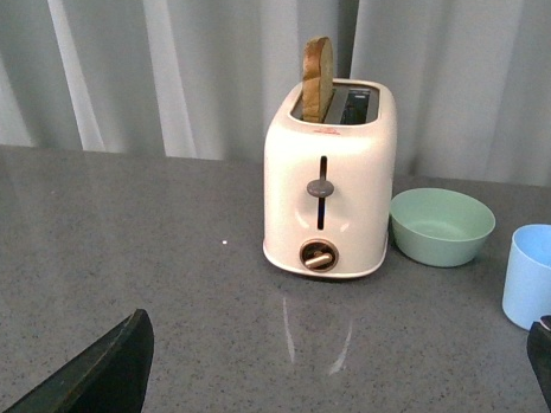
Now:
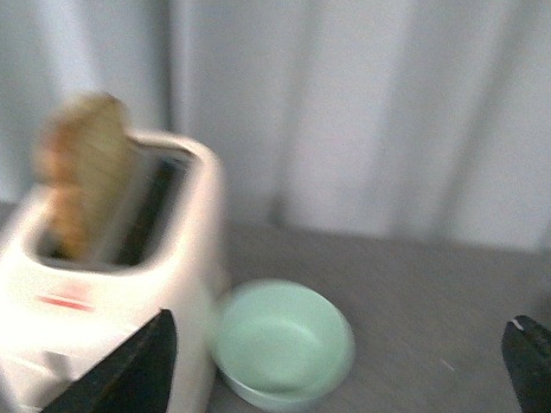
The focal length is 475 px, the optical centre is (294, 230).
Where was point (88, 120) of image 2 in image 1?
[324, 42]
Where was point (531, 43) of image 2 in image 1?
out of view
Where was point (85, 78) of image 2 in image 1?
[290, 51]
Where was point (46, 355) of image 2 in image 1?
[318, 158]
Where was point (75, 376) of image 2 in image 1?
[328, 177]
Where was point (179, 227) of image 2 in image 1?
[379, 110]
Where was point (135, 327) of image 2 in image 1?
[368, 143]
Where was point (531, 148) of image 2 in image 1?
out of view
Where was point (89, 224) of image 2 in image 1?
[320, 109]
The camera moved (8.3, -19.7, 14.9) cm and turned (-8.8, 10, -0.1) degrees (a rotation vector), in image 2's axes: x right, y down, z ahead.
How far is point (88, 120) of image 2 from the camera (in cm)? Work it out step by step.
In image 1: (324, 42)
Lens distortion: small
Without the rotation = (324, 42) rotated by (8.8, -10, 0.1) degrees = (240, -50)
Parallax in y = -50 - 120 = -170 px
Pixels from centre = -50 - 230 = -280 px
Depth = (focal length * move down - pixels from centre * move ahead) / parallax = (475 * (-19.7) - (-280) * 14.9) / (-170) = (-9357.5 - (-4172)) / (-170) = -5185.5 / (-170) = 30.5 cm
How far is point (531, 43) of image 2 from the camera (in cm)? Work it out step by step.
In image 1: out of view, so can't triangulate
Estimated depth: about 44.7 cm
